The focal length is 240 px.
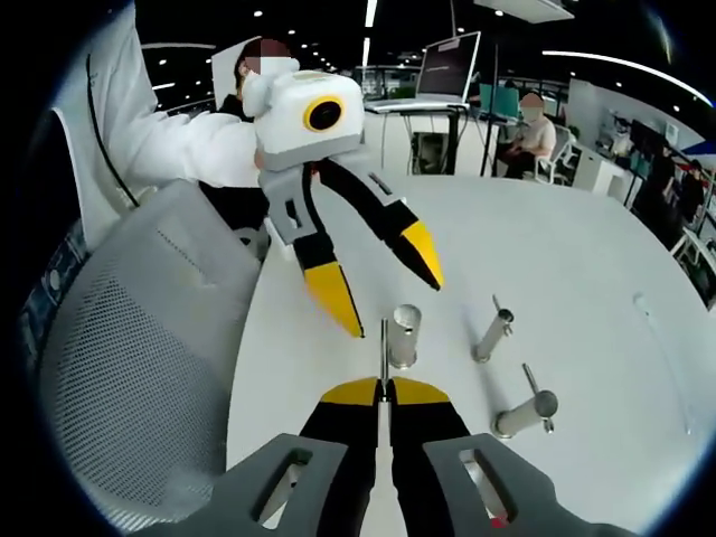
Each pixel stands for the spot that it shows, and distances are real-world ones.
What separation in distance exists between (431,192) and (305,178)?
0.337 metres

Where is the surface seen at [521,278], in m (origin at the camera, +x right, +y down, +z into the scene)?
(0.192, 0.004, 0.262)

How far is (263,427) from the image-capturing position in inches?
5.90

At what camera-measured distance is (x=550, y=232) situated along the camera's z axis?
340 mm

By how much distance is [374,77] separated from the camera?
11.217 ft

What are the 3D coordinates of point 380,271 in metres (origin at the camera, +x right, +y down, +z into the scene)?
(0.011, -0.004, 0.281)

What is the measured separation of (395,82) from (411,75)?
0.347 metres

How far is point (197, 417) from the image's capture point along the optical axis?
151 mm

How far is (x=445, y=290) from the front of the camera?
254mm

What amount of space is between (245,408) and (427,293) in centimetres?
21.5

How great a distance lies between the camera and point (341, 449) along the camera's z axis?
5.2 cm

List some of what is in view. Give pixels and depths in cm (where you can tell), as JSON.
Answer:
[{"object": "mesh office chair", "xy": [145, 336]}, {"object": "bare pin", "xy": [404, 336], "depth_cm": 15.4}, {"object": "cotter pin", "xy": [383, 352]}]

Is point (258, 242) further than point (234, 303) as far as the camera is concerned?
Yes

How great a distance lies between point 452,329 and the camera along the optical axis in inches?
8.53

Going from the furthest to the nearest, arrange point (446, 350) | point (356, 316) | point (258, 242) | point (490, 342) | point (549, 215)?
point (258, 242) > point (549, 215) > point (446, 350) > point (490, 342) > point (356, 316)

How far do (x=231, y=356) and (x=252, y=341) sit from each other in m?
0.041

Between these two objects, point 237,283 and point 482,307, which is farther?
point 237,283

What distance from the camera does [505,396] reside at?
0.526 feet
